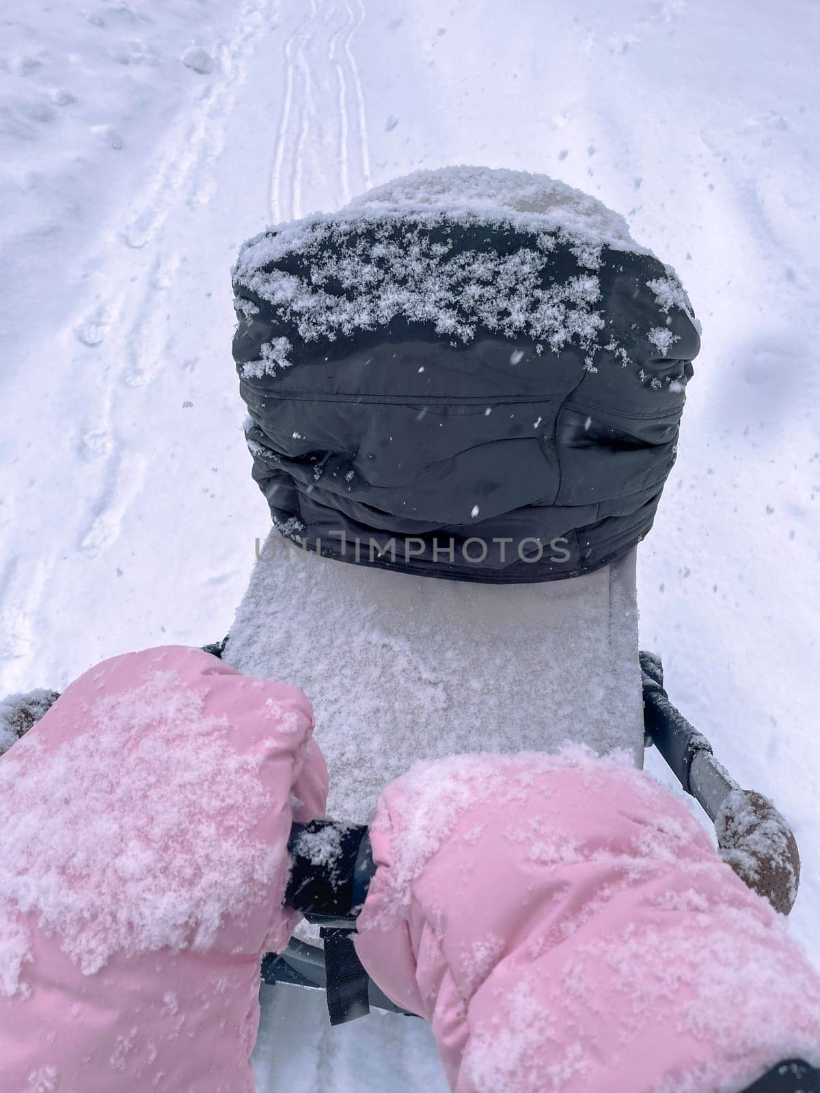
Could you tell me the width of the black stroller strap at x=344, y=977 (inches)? ~1.0 in.
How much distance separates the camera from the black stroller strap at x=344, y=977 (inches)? ~19.8 in.
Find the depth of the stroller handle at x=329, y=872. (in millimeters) ~397 mm.
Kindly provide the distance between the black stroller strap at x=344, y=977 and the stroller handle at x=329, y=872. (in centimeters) ~15.5 cm.
